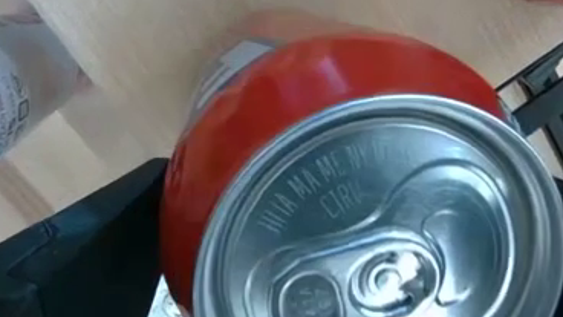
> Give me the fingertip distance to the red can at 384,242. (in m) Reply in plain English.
0.034 m from the fingertips.
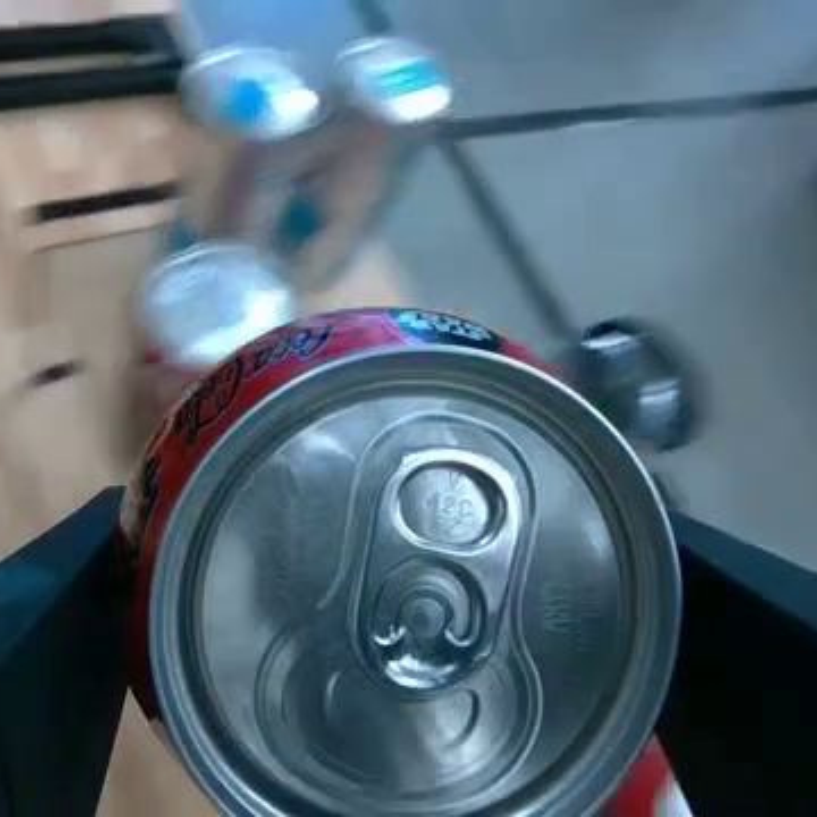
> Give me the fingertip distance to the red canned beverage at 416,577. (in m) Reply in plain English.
0.039 m from the fingertips.
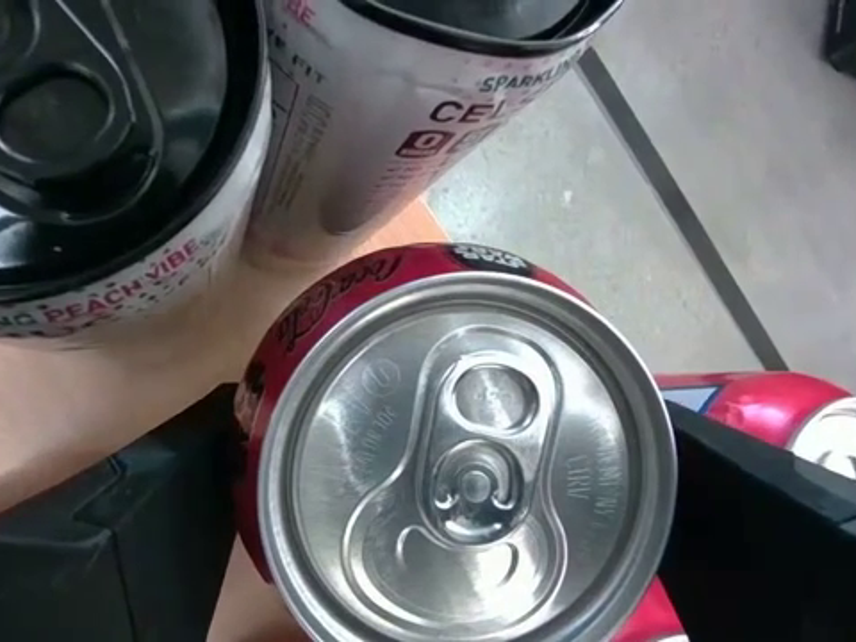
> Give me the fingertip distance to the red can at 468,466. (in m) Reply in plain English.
0.036 m from the fingertips.
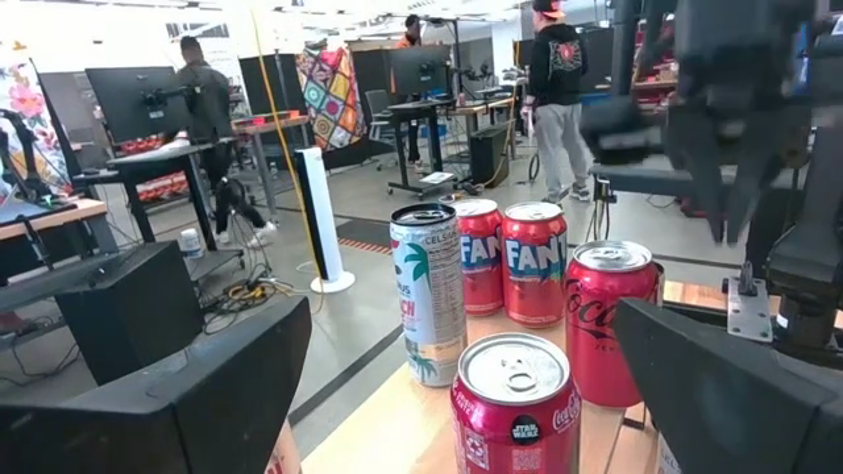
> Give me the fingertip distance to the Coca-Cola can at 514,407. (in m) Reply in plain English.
0.104 m from the fingertips.
